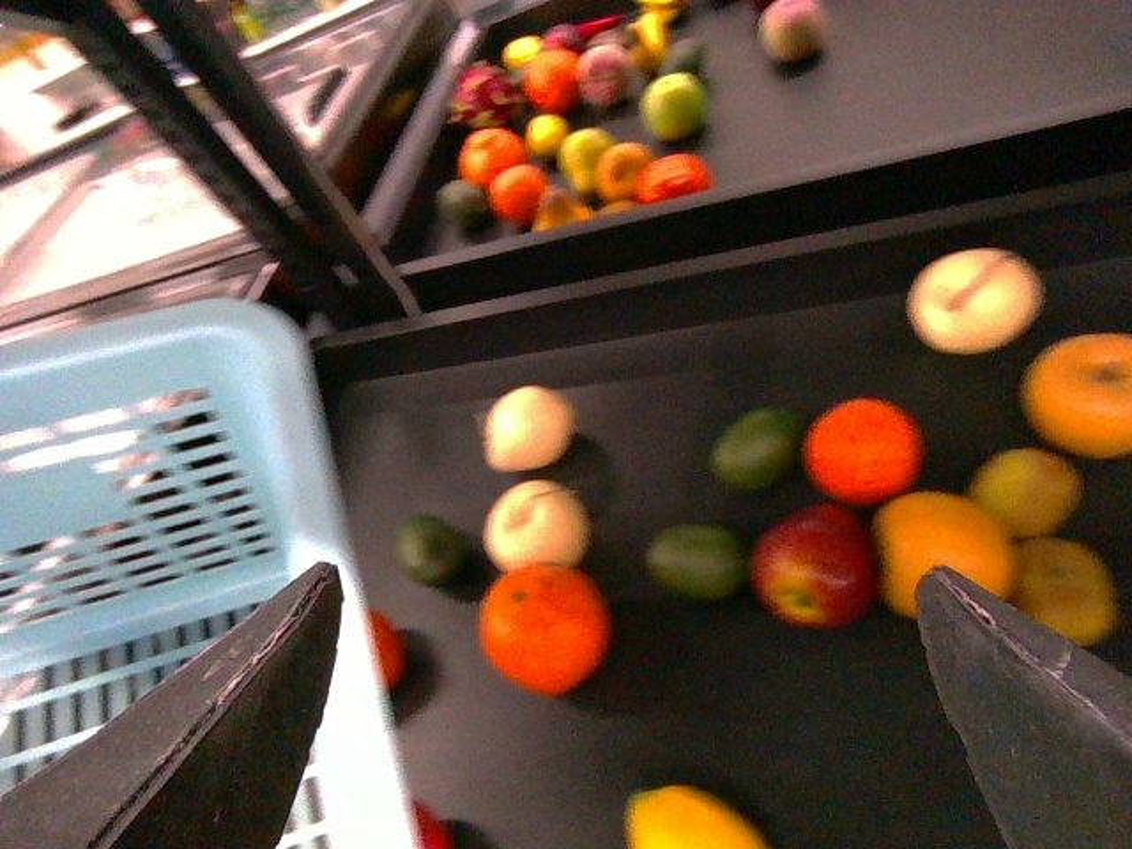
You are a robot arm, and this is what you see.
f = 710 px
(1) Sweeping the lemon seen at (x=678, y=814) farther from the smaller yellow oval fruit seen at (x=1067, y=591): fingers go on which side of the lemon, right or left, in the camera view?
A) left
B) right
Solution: B
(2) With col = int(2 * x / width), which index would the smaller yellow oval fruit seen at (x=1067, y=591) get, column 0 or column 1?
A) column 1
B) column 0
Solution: A
